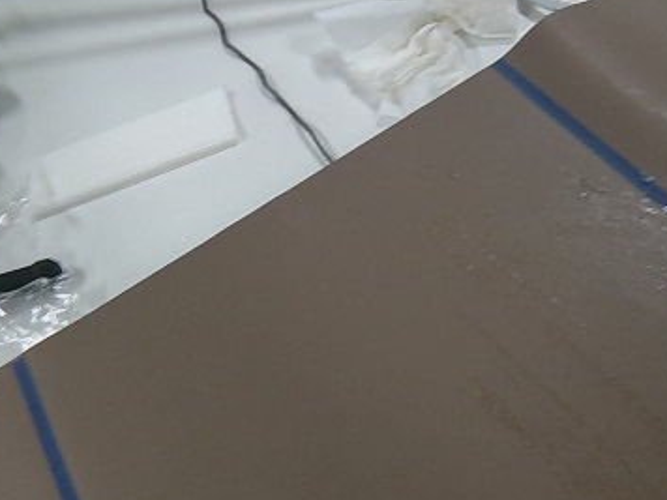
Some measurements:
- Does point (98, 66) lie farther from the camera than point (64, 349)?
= yes
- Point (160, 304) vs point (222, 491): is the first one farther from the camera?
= yes
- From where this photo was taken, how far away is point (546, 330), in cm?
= 50
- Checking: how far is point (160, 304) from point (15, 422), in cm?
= 12
